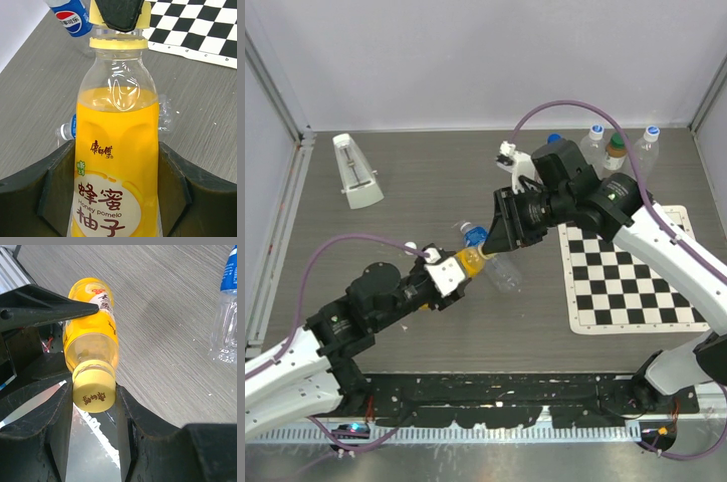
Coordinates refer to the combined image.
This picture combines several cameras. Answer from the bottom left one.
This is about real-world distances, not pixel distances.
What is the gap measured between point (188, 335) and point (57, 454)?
0.333 meters

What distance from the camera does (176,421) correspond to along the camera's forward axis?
40.7 centimetres

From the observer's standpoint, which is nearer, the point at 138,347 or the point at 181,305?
the point at 181,305

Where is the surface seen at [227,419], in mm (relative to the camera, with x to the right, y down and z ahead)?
(176, 90, 362)

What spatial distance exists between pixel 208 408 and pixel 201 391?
0.030 meters

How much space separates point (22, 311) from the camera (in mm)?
167

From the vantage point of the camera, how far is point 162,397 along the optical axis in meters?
0.414

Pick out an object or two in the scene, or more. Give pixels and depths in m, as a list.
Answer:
- yellow cap (93, 391): 0.135 m

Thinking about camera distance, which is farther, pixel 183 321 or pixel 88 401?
pixel 183 321

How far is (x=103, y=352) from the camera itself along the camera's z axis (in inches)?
6.64

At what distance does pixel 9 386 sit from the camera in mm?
200

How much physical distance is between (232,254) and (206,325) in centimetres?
10.8

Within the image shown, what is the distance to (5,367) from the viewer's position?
0.676ft

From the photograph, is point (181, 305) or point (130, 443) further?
point (181, 305)

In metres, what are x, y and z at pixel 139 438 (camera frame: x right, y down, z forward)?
(0.006, 0.022, 0.062)

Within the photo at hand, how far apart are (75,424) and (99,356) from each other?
41.8cm

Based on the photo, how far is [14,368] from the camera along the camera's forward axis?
0.211m

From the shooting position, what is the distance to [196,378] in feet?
1.240
